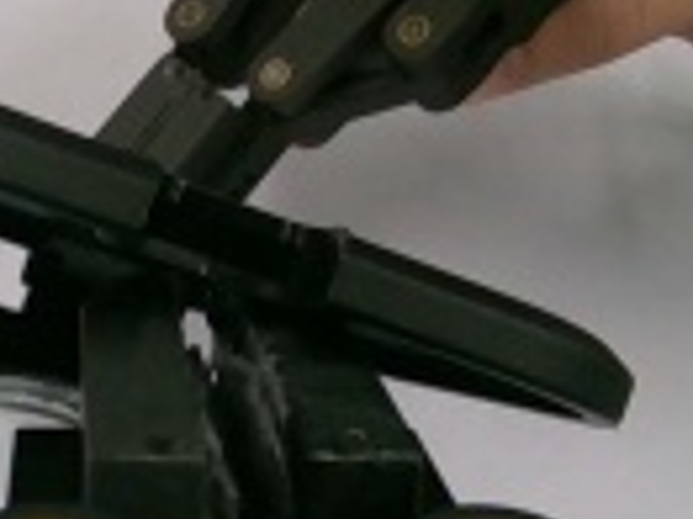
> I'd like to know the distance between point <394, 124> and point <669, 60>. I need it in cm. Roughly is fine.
11 centimeters
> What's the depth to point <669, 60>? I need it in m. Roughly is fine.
0.39 meters
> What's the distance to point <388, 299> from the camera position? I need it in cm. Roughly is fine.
11 centimeters
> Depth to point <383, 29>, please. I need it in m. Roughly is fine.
0.19 meters
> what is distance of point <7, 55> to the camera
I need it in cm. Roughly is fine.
28 centimeters
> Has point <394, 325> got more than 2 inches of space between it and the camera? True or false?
true
